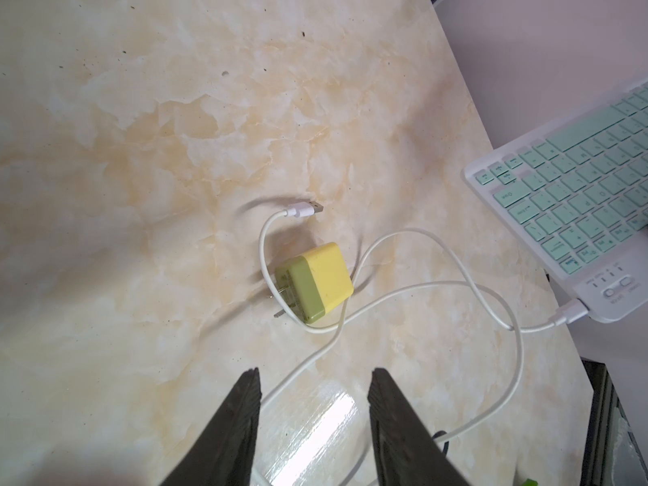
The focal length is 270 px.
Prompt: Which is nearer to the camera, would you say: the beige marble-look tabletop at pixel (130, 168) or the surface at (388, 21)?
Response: The beige marble-look tabletop at pixel (130, 168) is nearer.

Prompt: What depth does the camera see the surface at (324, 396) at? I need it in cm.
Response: I'd estimate 20.7 centimeters.

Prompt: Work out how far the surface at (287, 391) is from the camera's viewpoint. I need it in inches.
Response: Depth: 7.5 inches.

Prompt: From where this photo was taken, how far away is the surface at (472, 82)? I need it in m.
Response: I'd estimate 0.508 meters.

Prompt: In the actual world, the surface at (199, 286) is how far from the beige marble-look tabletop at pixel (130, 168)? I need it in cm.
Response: About 7.7 centimeters apart.

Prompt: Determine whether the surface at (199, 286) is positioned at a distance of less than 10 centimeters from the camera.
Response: no

